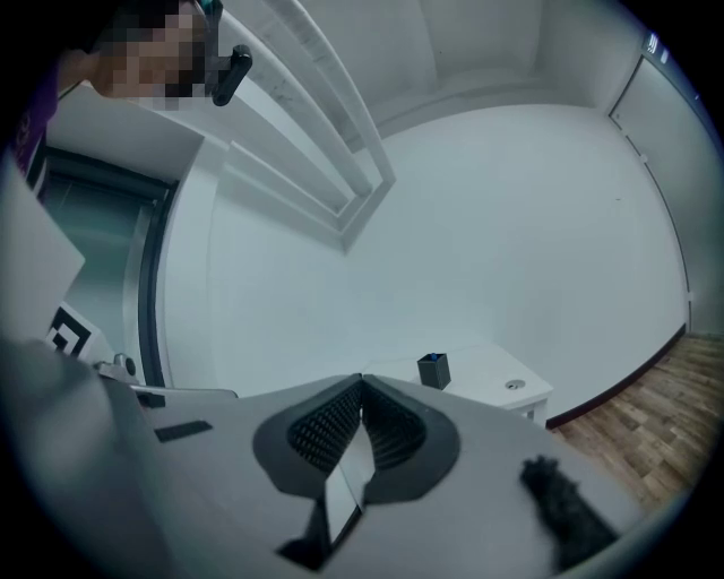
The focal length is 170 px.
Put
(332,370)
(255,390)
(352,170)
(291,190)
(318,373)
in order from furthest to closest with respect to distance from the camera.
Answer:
(352,170) > (291,190) > (332,370) > (318,373) > (255,390)

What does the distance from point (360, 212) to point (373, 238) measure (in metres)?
0.263

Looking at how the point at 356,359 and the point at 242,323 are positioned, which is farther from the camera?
the point at 356,359

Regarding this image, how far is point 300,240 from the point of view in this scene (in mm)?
861

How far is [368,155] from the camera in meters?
1.293

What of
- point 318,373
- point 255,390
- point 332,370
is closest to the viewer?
point 255,390

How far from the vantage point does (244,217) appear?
572mm

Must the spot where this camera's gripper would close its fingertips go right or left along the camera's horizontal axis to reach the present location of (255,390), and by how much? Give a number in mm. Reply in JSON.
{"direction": "left", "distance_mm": 337}

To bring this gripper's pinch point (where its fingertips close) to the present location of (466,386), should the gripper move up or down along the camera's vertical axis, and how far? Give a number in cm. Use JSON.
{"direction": "down", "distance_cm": 31.4}

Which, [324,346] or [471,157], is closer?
[324,346]

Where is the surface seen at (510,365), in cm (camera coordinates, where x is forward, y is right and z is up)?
(54.7, 61.5, -32.6)

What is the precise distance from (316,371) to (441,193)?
129.6 cm

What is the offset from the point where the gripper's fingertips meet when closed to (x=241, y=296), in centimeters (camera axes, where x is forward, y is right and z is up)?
(39.4, -40.2, 2.4)

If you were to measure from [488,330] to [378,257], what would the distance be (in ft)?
2.744

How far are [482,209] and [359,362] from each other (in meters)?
1.255

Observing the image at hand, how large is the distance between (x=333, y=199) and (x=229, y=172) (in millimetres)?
832

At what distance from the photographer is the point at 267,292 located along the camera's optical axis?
602 millimetres

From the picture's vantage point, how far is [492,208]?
87.6 cm

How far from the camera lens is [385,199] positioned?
3.903 feet

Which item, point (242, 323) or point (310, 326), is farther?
point (310, 326)

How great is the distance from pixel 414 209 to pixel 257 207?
952 mm

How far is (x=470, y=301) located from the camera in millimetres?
907

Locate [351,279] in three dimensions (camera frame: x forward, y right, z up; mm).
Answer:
(1244, -91, 60)

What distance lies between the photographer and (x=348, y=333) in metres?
1.033

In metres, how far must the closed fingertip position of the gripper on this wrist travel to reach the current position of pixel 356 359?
0.998

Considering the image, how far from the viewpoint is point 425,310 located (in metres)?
1.011

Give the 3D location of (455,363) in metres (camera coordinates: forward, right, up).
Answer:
(0.762, 0.462, -0.382)
